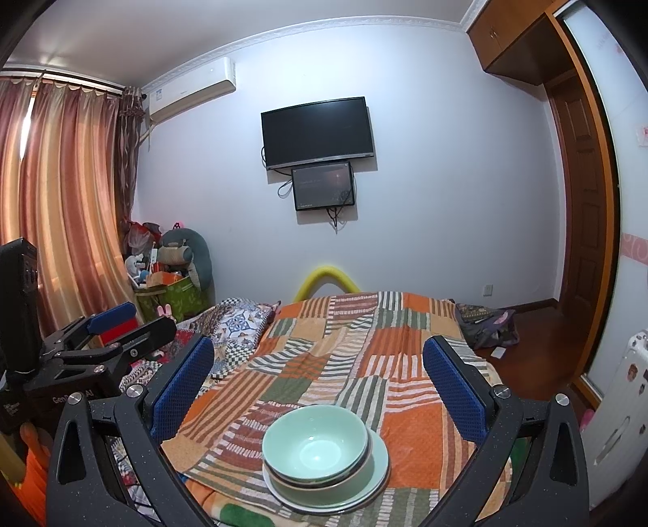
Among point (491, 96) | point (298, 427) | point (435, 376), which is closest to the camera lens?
point (435, 376)

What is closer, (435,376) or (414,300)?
(435,376)

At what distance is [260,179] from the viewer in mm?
1670

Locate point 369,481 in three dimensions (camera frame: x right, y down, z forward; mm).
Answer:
(73, 292, 249)

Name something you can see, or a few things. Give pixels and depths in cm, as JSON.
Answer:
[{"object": "bag", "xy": [486, 324], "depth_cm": 130.5}]

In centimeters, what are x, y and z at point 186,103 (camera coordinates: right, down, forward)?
(-108.3, -138.6, 153.9)

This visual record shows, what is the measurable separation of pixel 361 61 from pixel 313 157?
0.878m

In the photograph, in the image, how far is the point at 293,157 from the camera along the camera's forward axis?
152.6 centimetres

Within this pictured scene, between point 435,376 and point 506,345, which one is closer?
point 435,376

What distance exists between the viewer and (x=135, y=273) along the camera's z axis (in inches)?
61.61

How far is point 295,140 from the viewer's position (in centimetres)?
149.6

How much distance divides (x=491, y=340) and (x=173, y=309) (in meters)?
2.142

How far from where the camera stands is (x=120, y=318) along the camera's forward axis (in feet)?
0.615

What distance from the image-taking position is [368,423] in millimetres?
391

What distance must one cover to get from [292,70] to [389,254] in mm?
1552

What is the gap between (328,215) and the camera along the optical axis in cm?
167.0

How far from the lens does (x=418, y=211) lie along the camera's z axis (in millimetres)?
1576

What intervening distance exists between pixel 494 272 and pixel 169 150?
9.334 feet
